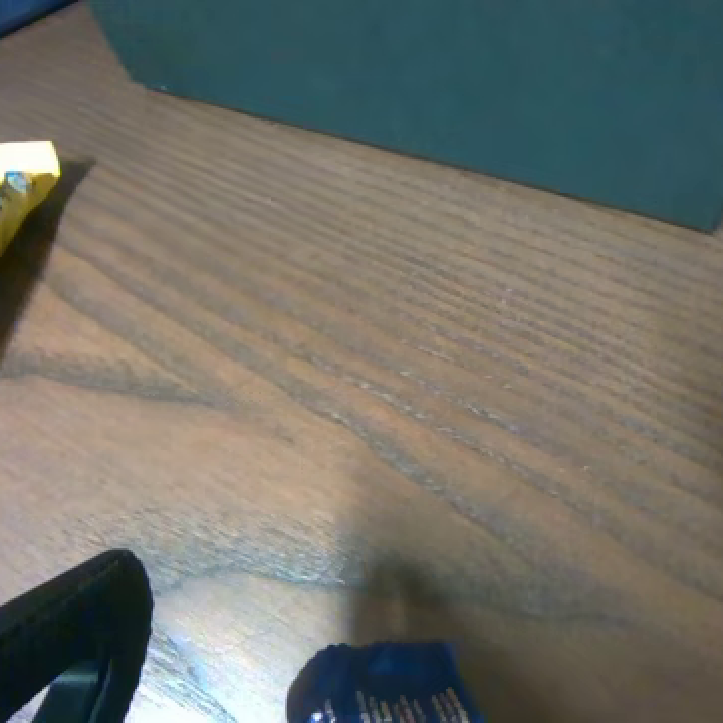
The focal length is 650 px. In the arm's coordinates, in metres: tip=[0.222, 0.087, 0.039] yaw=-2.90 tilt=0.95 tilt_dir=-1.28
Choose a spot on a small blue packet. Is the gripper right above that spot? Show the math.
Small blue packet: at (386, 681)
Going straight down, the gripper lands at: (474, 639)
Offset right in the image ~ -0.016 m
Offset up in the image ~ -0.010 m
Image right, in the arm's axes = (cos(yaw), sin(yaw)) = (cos(-2.90), sin(-2.90)) = (-0.971, -0.239)
Image up, in the arm's axes = (-sin(yaw), cos(yaw)) = (0.239, -0.971)
Move = offset right * image right + offset up * image up = -0.016 * (-0.971, -0.239) + (-0.010) * (0.239, -0.971) = (0.013, 0.014) m
Goal = tip + move = (0.222, 0.087) + (0.013, 0.014) = (0.235, 0.101) m
Distance to move = sqrt(0.013**2 + 0.014**2) = 0.019 m
Lined up (within 0.02 m)? 0.019 < 0.02, so yes
